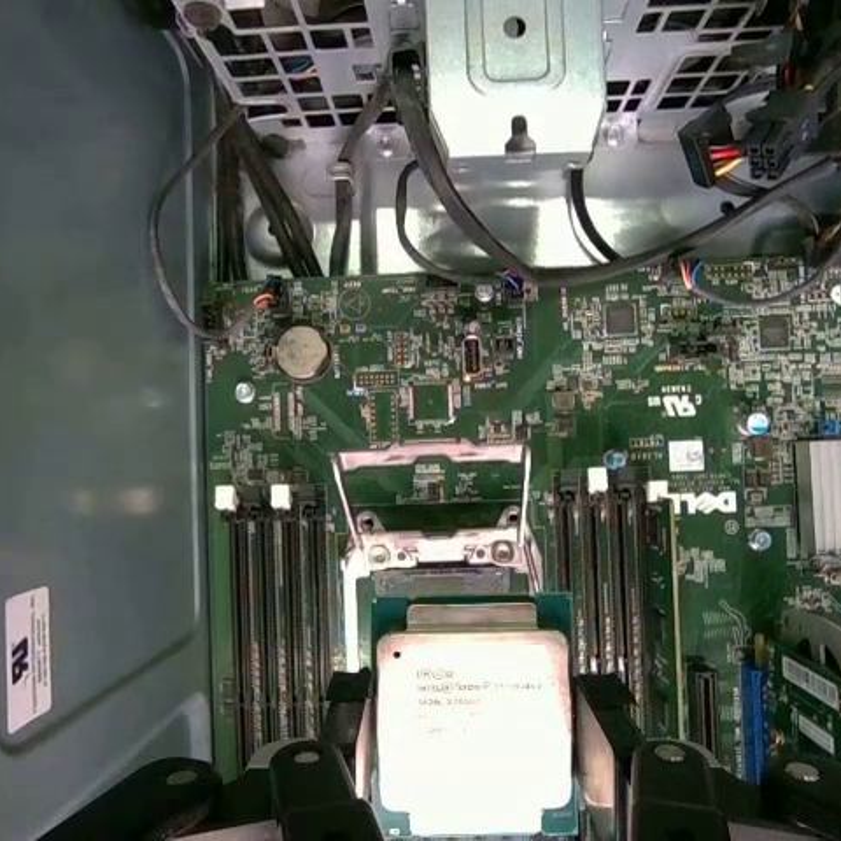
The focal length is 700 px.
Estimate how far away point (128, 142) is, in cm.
22.1
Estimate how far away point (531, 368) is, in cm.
26.7
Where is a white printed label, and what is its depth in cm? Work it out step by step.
Position in the image: (30, 608)
Edges: (26, 593), (30, 721)
Apparent size = √((30 - 26)² + (721 - 593)²) = 128 px
Actual size ≈ 3.0 cm
Distance = focal length × actual size / apparent size = 700 × 3.0 / 128 = 16.4 cm
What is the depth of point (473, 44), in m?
0.189
